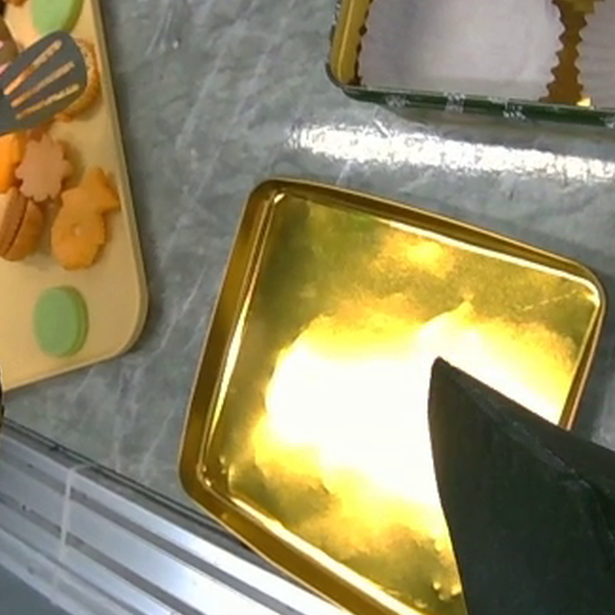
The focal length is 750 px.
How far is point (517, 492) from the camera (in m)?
0.100
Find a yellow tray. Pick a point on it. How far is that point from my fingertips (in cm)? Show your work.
Where the fingertips would meet: pixel (209, 380), depth ~ 14.9 cm
Yellow tray: pixel (349, 286), depth ~ 34.8 cm
Ahead = object depth - fingertip depth = 34.8 - 14.9 = 19.9 cm
Right of the fingertips ~ 5.8 cm
Down from the fingertips ~ -1.9 cm
Straight-line distance = sqrt(ahead**2 + right**2 + down**2) = sqrt(19.9**2 + 5.8**2 + (-1.9)**2) = 20.8 cm
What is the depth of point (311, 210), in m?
0.361
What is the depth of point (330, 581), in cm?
34.4
